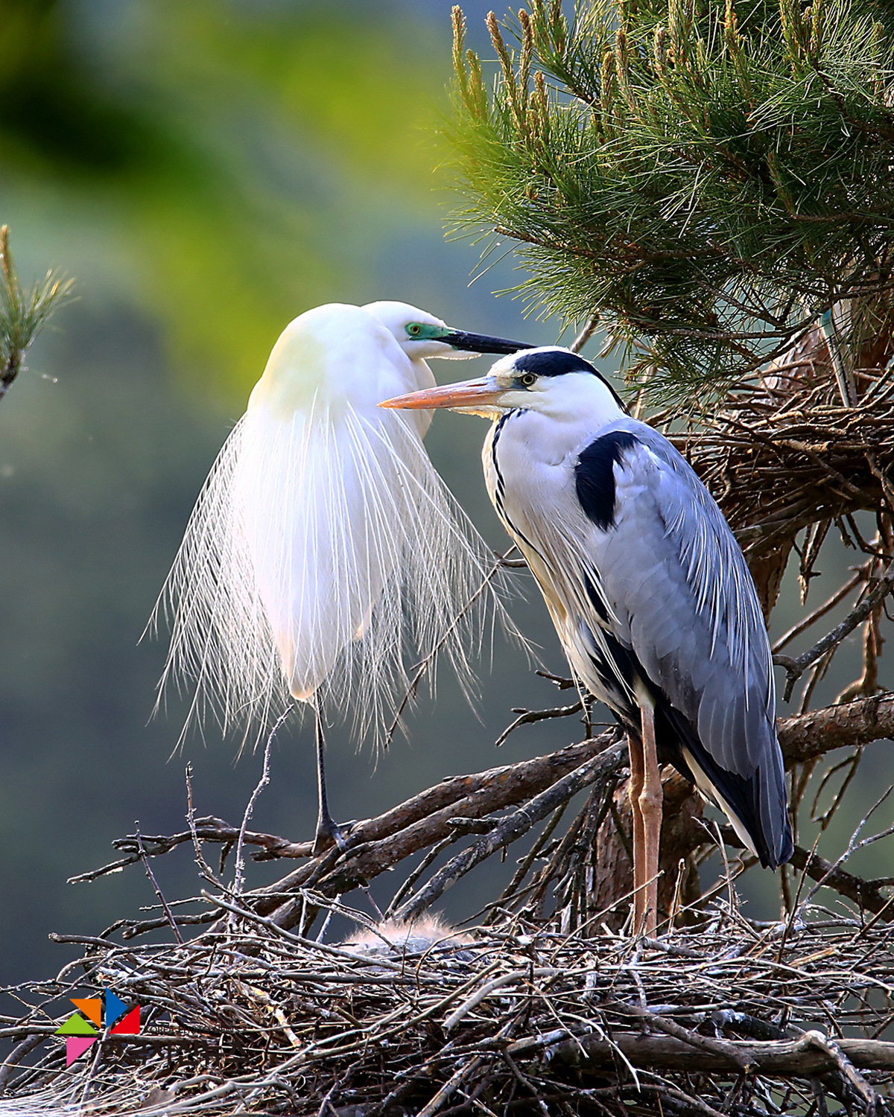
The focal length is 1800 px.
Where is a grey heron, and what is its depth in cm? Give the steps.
Position in the image: (638, 593)
Opposite edges: (522, 352), (768, 866)
Size in pixels = √((768 − 522)² + (866 − 352)²) = 570 px
Real size ≈ 57.0 cm
Distance = focal length × real size ÷ size in pixels = 1800 × 57.0 ÷ 570 = 180.0 cm
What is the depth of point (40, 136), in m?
2.40
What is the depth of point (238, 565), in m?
2.04
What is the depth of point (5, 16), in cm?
217.2
